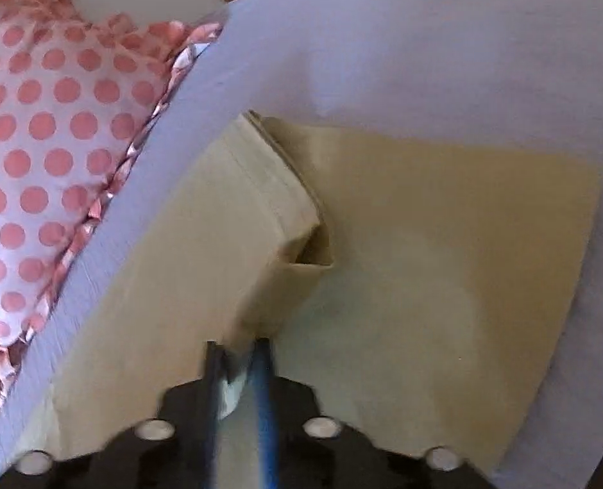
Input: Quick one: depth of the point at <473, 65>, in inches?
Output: About 5.7 inches.
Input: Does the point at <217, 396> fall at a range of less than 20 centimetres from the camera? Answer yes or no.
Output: Yes.
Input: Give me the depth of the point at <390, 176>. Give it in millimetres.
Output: About 148 millimetres.
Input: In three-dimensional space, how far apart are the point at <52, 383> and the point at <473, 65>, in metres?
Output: About 0.357 metres.
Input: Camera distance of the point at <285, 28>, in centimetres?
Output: About 28.3 centimetres.
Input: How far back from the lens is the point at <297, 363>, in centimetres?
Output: About 13.6 centimetres.
